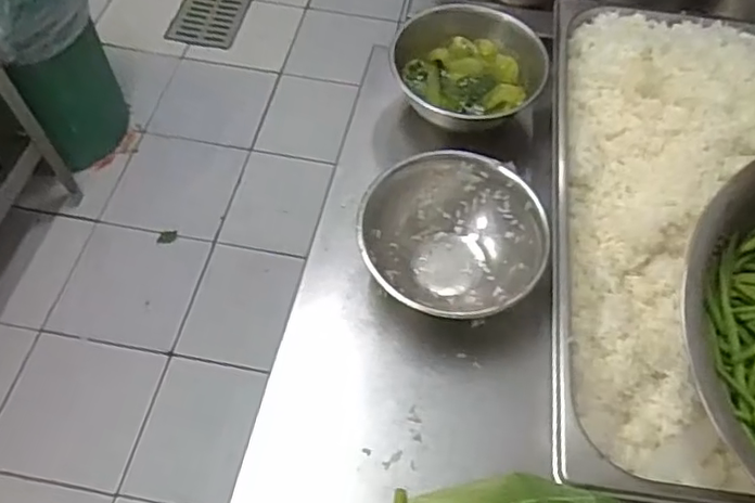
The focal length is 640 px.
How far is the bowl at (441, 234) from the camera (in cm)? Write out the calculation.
Edge pixels: (357, 234), (551, 234)
Real size ≈ 18.7 cm
Size in the image = 551 − 357 = 194 px
Distance from the camera = focal length × real size / size in the image = 640 × 18.7 / 194 = 61.7 cm
